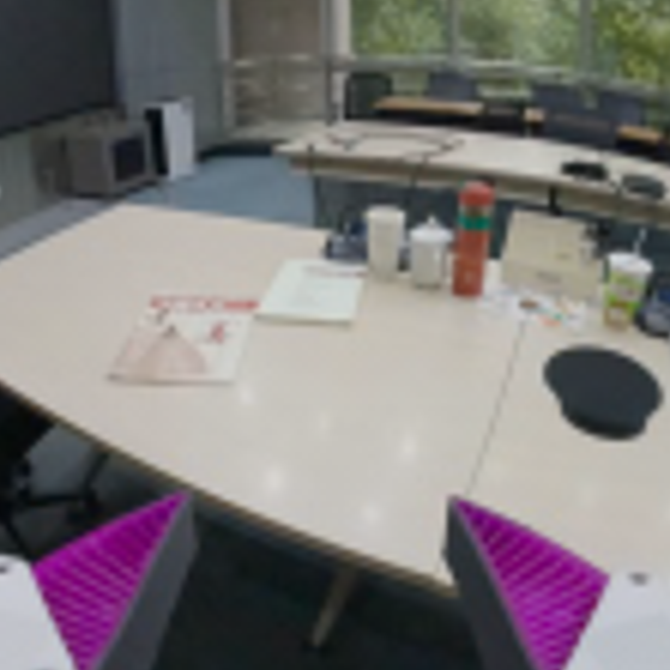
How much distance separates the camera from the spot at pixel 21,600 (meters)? Approx. 0.084 meters
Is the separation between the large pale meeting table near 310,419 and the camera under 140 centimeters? Yes
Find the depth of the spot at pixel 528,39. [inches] Approx. 179.0 inches
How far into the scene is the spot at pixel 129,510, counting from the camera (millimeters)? Approx. 1479 millimeters
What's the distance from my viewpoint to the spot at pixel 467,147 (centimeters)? Approx. 237.7 centimeters
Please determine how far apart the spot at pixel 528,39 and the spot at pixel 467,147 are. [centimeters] Approx. 332.1 centimeters
